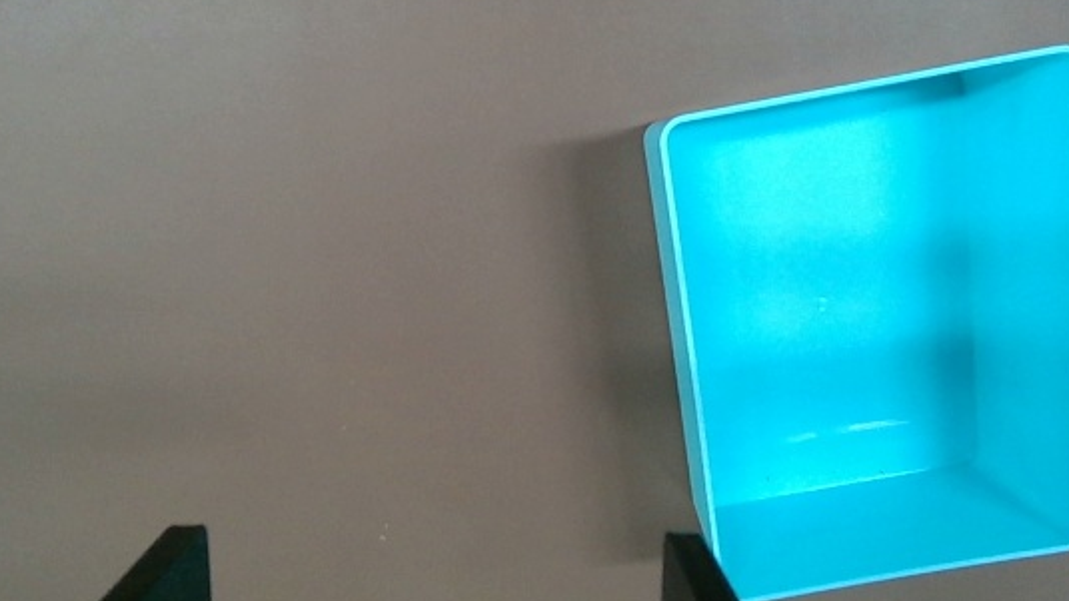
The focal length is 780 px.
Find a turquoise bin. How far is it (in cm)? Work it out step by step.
Pixel: (874, 242)
Endpoints: (863, 83), (929, 570)
Size in the image = √((929 − 863)² + (570 − 83)²) = 491 px
True size ≈ 32.7 cm
Distance = focal length × true size ÷ size in the image = 780 × 32.7 ÷ 491 = 51.9 cm
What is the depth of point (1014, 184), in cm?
50.6
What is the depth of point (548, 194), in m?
0.541
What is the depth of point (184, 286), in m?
0.553
